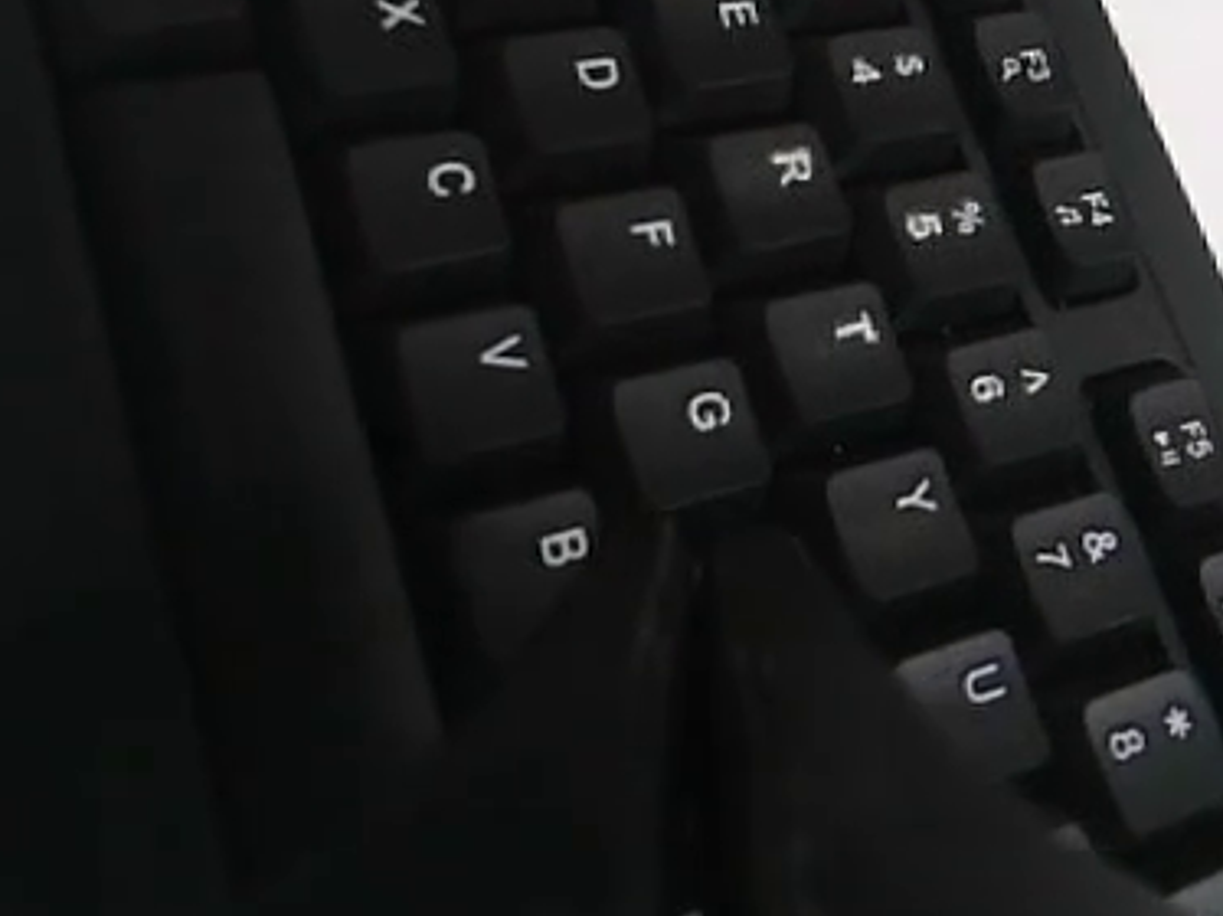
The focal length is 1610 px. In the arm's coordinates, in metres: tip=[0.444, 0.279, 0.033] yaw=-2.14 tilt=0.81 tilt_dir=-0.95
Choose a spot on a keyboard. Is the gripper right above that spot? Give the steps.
Keyboard: at (289, 230)
Where the gripper would land: (578, 741)
Offset right in the picture: about -0.030 m
Offset up in the picture: about 0.045 m
Picture right, in the arm's axes = (cos(yaw), sin(yaw)) = (cos(-2.14), sin(-2.14)) = (-0.539, -0.842)
Picture up, in the arm's axes = (-sin(yaw), cos(yaw)) = (0.842, -0.539)
Move = offset right * picture right + offset up * picture up = -0.030 * (-0.539, -0.842) + 0.045 * (0.842, -0.539) = (0.054, 0.001) m
New position = tip + move = (0.444, 0.279) + (0.054, 0.001) = (0.498, 0.280) m
Length of the move = sqrt(0.054^2 + 0.001^2) = 0.054 m
Lined up (within 0.02 m)? 0.054 >= 0.02, so no
